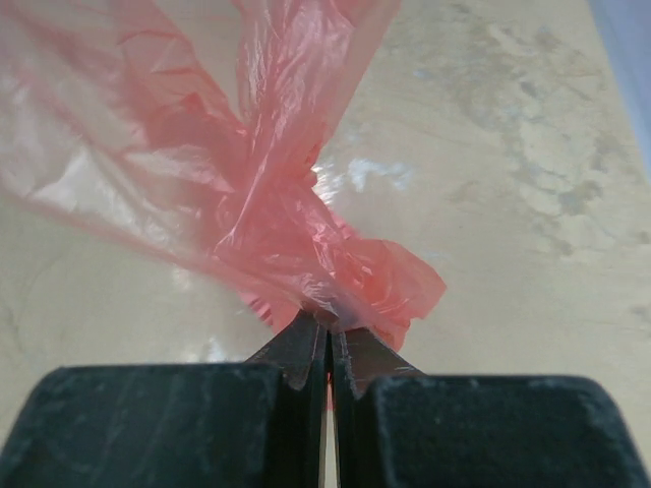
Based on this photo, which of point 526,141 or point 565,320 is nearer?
point 565,320

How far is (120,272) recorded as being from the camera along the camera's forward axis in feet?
1.146

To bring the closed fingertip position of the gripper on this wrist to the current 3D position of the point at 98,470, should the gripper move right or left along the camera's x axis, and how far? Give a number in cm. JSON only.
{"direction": "left", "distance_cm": 1.6}

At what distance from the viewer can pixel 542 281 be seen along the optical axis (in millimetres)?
364

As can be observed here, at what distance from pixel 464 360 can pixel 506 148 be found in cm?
20.9

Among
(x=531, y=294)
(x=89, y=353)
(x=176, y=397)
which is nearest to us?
(x=176, y=397)

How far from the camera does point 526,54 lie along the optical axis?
419mm

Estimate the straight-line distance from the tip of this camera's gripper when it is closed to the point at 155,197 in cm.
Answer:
25.6

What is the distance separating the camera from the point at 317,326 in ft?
0.342

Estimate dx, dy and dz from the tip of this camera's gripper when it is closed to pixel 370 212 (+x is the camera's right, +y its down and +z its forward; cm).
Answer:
(3.6, -5.2, 22.2)

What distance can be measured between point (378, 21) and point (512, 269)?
28.8 centimetres

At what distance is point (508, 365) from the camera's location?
1.131ft

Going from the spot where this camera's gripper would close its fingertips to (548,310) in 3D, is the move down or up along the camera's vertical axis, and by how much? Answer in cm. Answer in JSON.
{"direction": "down", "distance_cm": 3.6}

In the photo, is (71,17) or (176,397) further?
(71,17)

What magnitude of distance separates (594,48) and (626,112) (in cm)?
7.9

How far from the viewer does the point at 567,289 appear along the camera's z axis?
36.3 cm

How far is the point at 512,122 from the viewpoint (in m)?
0.400

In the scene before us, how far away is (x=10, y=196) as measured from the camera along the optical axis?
359 millimetres

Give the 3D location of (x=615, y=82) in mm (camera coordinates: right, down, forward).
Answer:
(298, -177, 417)

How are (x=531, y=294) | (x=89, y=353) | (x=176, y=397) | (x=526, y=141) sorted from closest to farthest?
(x=176, y=397) < (x=89, y=353) < (x=531, y=294) < (x=526, y=141)

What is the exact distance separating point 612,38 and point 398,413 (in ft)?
1.820

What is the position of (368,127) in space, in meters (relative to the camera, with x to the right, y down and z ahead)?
(0.034, -0.120, 0.391)

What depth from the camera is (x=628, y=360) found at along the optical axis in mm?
350

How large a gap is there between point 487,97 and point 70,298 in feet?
1.434

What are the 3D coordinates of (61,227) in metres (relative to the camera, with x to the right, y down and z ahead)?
(-0.245, -0.021, 0.356)

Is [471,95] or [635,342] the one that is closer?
[635,342]

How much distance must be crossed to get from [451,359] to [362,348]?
28.1 centimetres
